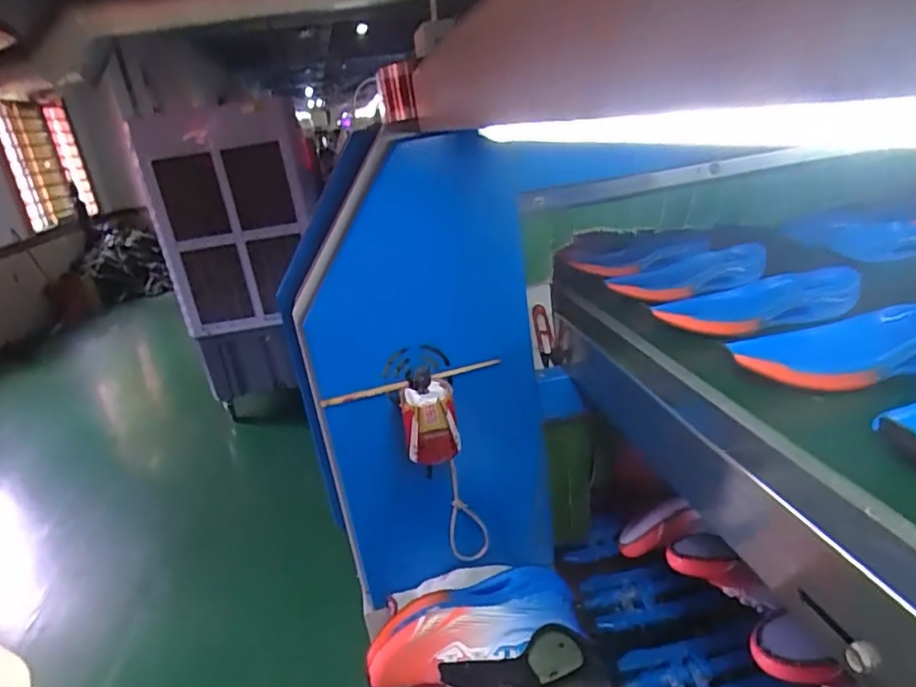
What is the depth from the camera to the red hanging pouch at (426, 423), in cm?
73.7
